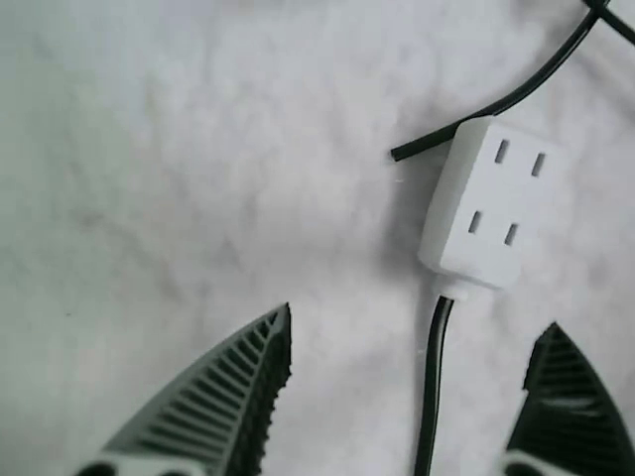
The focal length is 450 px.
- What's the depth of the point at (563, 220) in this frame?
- 15.2 centimetres
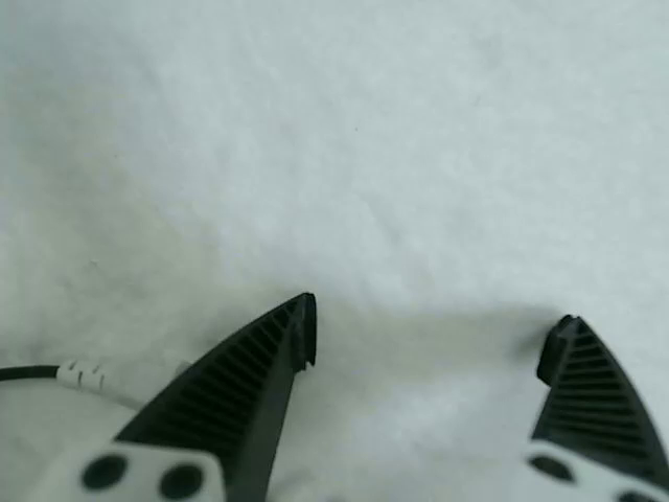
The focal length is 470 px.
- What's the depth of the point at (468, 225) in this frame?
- 12.0 centimetres
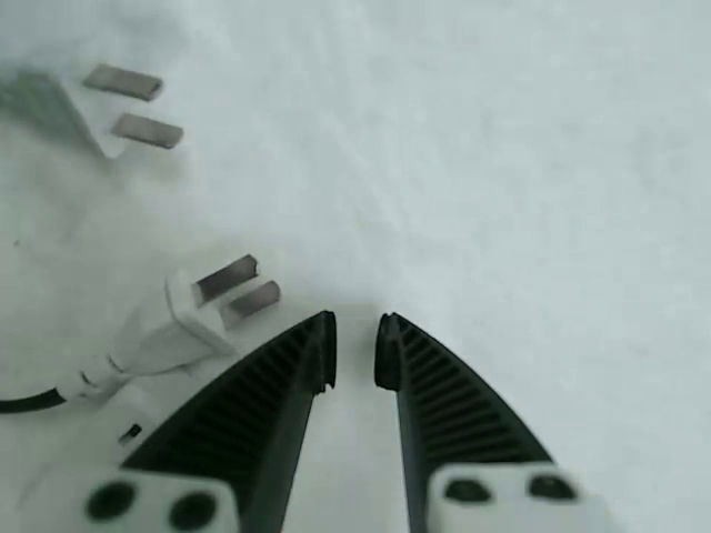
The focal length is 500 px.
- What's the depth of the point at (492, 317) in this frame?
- 14.5 centimetres
